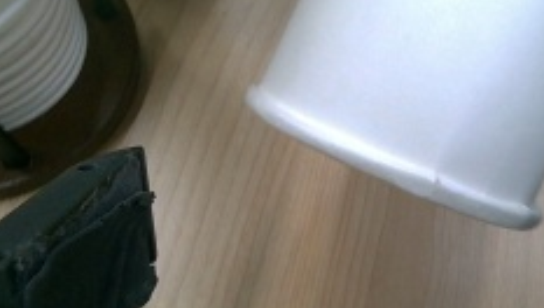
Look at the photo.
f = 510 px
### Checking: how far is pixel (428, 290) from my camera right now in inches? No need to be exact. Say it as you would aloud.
Seven inches

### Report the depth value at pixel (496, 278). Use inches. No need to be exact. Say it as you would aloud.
Seven inches

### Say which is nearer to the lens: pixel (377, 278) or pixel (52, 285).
Pixel (52, 285)

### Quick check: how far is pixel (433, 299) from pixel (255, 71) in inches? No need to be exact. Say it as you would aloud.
Four inches

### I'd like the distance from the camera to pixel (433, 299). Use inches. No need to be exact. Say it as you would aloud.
Seven inches

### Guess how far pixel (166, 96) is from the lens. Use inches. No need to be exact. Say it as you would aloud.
Eight inches

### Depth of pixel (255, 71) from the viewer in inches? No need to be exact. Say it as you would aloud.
Eight inches

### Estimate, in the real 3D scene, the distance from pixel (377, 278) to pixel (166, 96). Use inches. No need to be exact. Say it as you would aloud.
Four inches

